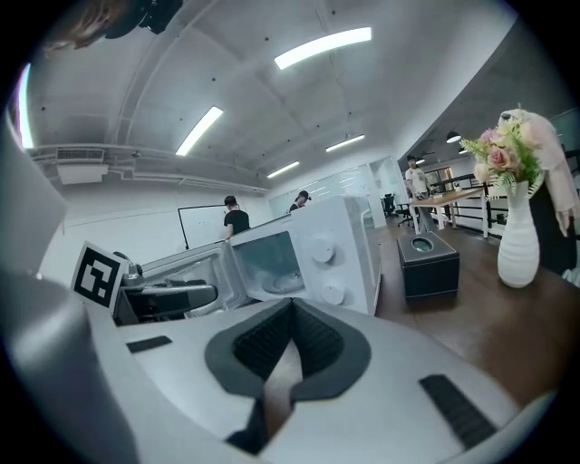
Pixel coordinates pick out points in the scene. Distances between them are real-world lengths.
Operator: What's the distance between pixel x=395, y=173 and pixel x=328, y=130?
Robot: Roughly 289 cm
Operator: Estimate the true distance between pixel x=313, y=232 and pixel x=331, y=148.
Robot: Roughly 456 cm
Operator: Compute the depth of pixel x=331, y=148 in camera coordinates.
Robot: Roughly 377 cm
